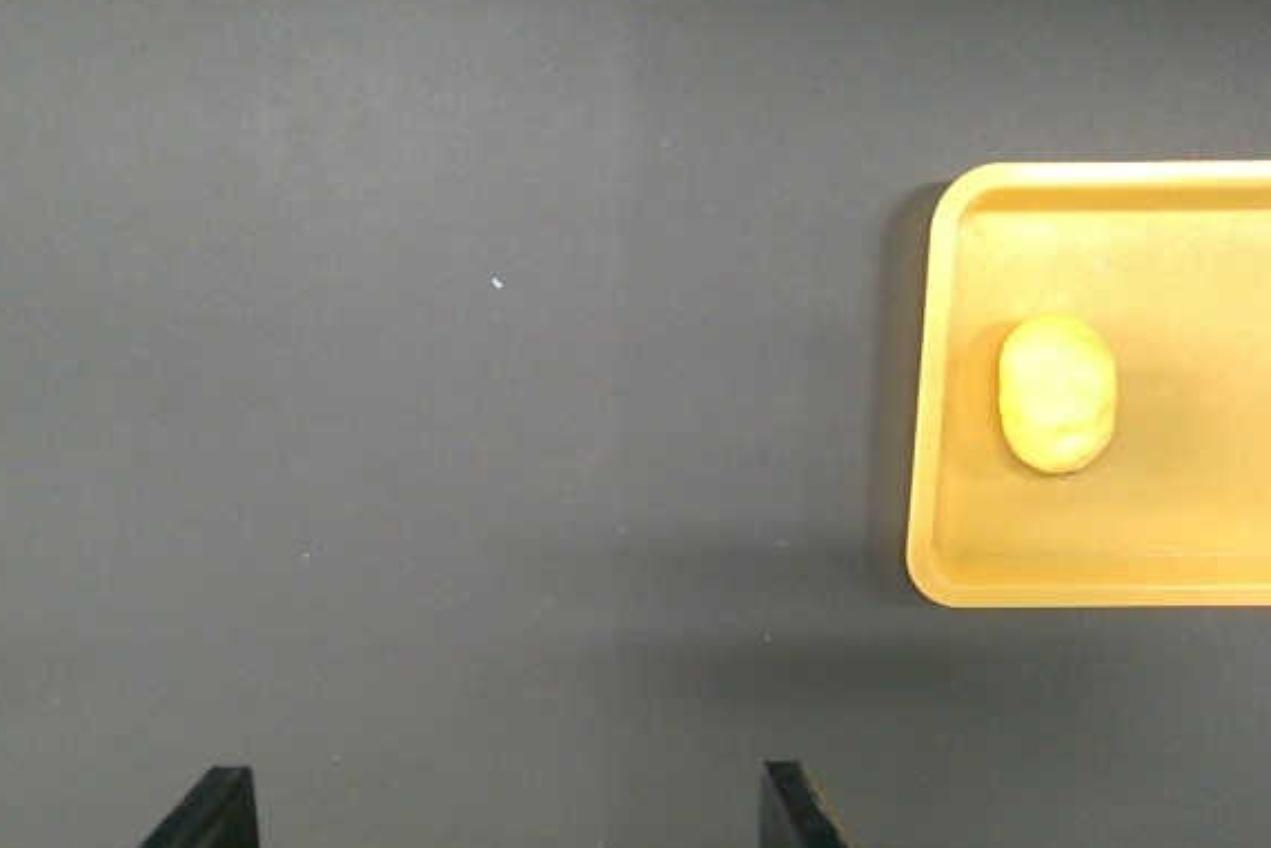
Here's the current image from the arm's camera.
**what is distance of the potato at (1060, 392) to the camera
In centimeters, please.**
Around 48.2 cm.

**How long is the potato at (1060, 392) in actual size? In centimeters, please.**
I make the potato at (1060, 392) about 9.2 cm.

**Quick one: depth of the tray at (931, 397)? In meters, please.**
Maybe 0.514 m.

